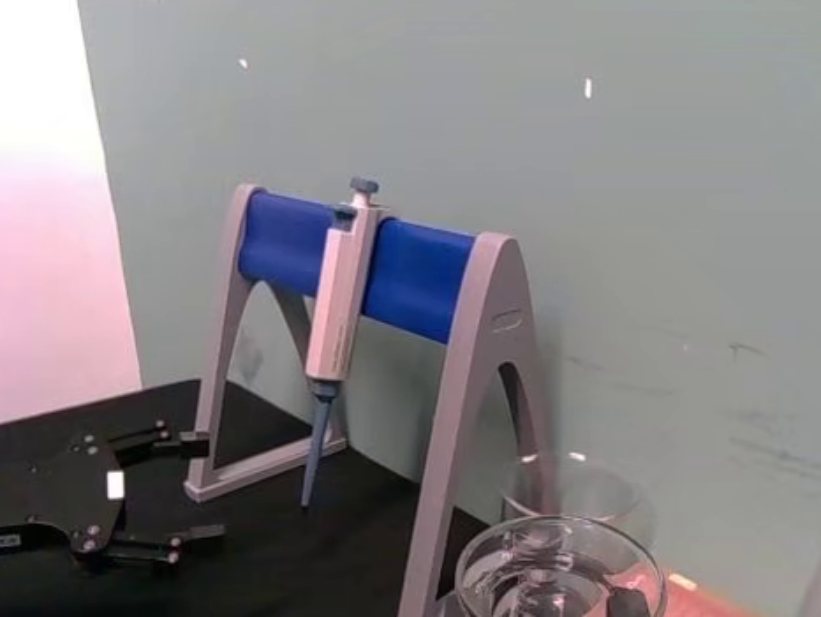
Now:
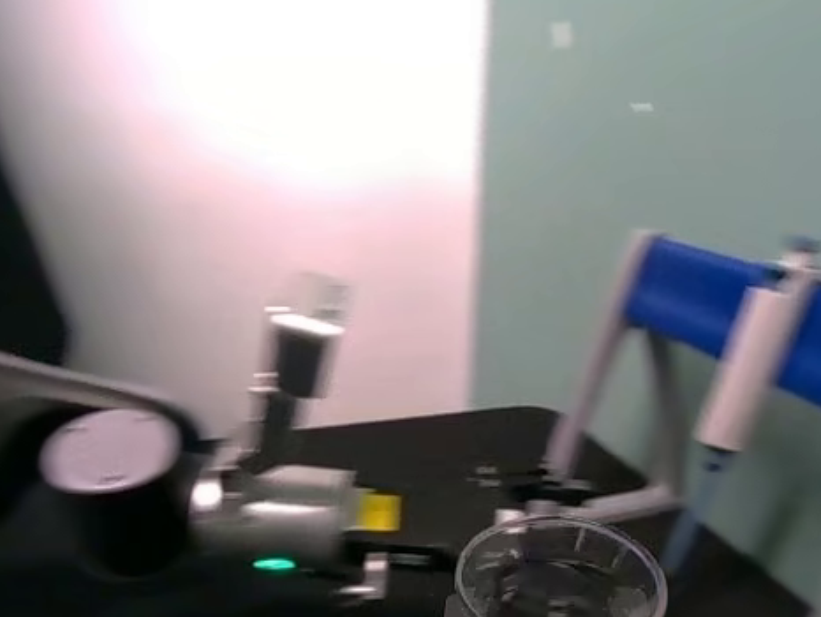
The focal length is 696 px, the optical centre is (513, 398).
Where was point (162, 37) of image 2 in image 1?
out of view
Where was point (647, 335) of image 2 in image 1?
[269, 287]
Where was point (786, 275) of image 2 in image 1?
[353, 214]
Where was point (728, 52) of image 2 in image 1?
[304, 6]
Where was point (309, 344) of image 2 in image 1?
out of view
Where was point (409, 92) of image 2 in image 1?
out of view
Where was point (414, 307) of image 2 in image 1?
[49, 292]
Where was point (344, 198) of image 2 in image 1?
out of view
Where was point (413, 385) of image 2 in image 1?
[66, 378]
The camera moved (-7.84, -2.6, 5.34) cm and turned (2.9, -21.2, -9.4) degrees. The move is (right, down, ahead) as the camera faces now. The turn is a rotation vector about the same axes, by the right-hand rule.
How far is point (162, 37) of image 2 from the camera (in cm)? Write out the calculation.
Match in image 1: out of view, so can't triangulate
Estimated depth ~ 84.5 cm
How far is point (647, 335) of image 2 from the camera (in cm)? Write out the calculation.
Match in image 1: (269, 287)
Lens distortion: small
With the camera's turn undone = (269, 287) rotated by (-2.9, 21.2, 9.4) degrees = (553, 312)
Shift in x = 553 - 647 = -94 px
Pixels from centre = 553 - 513 = 40 px
Depth = (focal length * move right - pixels from centre * move ahead) / shift = (696 * (-7.84) - 40 * 5.34) / (-94) = (-5456.64 - 213.6) / (-94) = -5670.24 / (-94) = 60.3 cm
